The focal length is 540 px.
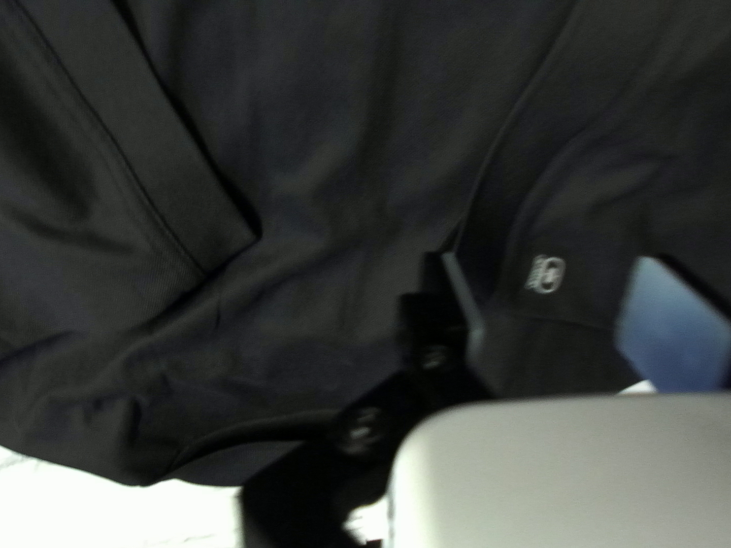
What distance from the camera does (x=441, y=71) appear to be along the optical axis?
20.6cm

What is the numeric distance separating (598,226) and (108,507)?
13.37 inches

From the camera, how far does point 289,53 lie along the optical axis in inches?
7.67

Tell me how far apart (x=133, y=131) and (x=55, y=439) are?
168mm

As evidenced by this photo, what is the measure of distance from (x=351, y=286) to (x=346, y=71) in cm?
9.5

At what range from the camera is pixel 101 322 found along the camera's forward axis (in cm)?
22.6

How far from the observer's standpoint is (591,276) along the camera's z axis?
0.844 feet

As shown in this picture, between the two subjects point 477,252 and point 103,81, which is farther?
point 477,252

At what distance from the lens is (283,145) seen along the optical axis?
213 millimetres

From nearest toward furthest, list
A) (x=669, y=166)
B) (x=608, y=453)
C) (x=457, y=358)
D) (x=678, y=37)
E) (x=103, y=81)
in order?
(x=608, y=453) → (x=457, y=358) → (x=103, y=81) → (x=678, y=37) → (x=669, y=166)

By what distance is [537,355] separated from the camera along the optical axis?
27.5cm

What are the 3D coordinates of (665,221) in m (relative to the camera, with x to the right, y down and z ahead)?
(0.135, -0.023, 0.252)

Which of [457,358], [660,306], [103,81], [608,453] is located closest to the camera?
[608,453]

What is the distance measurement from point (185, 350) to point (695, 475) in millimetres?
224

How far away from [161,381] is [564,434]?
0.741 feet

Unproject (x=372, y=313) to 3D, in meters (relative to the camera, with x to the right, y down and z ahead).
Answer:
(0.003, 0.019, 0.252)

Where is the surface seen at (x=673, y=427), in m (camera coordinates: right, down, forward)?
(0.041, 0.021, 0.075)

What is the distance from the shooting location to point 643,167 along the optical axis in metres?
0.233

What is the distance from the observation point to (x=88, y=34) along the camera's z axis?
0.182 meters

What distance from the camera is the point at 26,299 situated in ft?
0.779

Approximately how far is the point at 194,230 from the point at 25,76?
0.081m

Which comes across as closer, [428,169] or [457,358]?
[457,358]

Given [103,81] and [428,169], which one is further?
[428,169]
